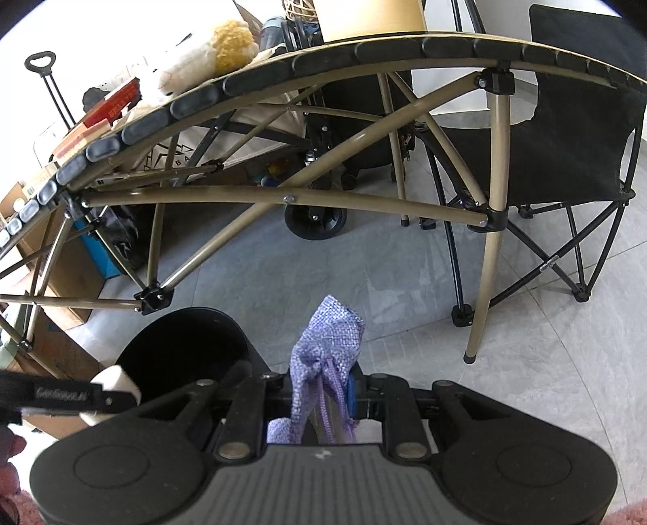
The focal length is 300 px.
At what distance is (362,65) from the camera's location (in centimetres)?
11.1

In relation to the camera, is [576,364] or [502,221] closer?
[502,221]

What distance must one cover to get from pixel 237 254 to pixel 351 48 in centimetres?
82.8

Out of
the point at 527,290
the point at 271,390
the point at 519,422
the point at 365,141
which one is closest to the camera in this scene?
the point at 519,422

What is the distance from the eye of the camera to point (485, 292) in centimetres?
36.0

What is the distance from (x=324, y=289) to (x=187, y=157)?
51.0 cm

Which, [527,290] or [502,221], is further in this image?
[527,290]

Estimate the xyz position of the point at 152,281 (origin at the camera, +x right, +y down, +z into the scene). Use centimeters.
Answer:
(-21.4, -1.2, 32.9)

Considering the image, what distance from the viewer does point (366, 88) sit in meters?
0.65

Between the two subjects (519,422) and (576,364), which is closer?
(519,422)

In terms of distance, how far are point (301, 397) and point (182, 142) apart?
31.08 inches

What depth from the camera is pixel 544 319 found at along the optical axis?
498mm

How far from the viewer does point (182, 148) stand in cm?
66.5

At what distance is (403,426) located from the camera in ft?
0.22

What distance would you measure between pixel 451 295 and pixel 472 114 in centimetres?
113.7

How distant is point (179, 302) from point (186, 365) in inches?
18.27

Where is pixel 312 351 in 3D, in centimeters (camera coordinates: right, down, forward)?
(-0.5, 2.4, 11.9)

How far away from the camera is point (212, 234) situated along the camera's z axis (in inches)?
39.54

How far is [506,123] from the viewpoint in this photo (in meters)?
0.20

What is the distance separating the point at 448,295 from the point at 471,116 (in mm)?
1104

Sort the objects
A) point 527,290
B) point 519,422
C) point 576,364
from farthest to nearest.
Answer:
point 527,290, point 576,364, point 519,422

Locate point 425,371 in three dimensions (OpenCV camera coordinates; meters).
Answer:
(0.182, 0.145, 0.510)

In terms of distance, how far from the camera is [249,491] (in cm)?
4.4
